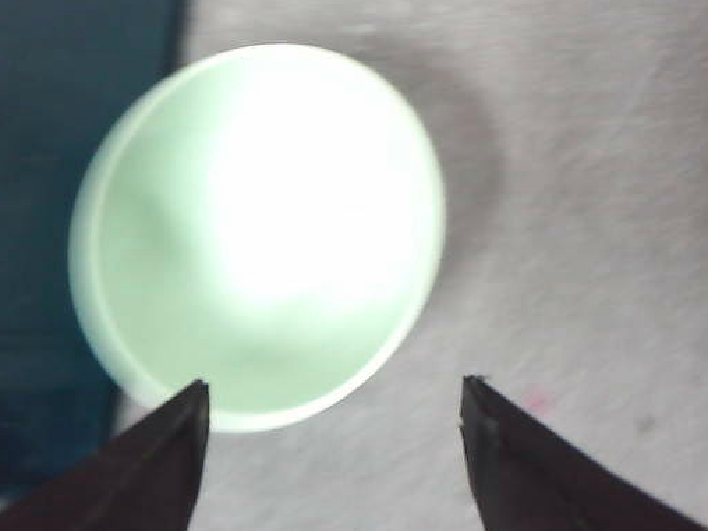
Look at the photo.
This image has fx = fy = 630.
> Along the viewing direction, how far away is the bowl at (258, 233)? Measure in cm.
28.4 cm
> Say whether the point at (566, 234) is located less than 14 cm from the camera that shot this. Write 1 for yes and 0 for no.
0
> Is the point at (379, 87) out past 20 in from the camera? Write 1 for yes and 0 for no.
0
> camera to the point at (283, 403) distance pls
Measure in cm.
21.7 cm
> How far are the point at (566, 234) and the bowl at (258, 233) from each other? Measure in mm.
131 mm
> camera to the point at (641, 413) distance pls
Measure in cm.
23.5 cm
